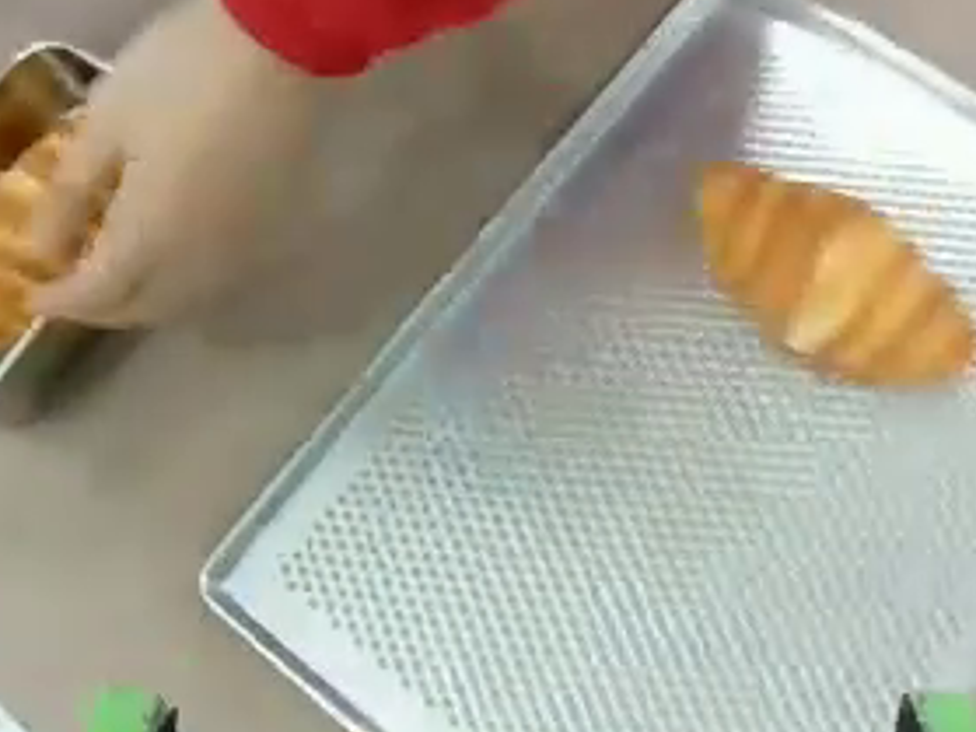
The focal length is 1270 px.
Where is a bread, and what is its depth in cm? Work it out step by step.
Pixel: (834, 285)
Opposite edges: (698, 201), (971, 365)
Span in the image = √((971 - 698)² + (365 - 201)²) = 318 px
True span ≈ 14.2 cm
Distance = focal length · true span / span in the image = 1270 · 14.2 / 318 = 56.7 cm
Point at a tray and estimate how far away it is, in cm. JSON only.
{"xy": [624, 576], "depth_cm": 54.1}
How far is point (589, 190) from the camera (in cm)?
60.4
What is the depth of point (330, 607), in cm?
55.4
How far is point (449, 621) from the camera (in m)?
0.545
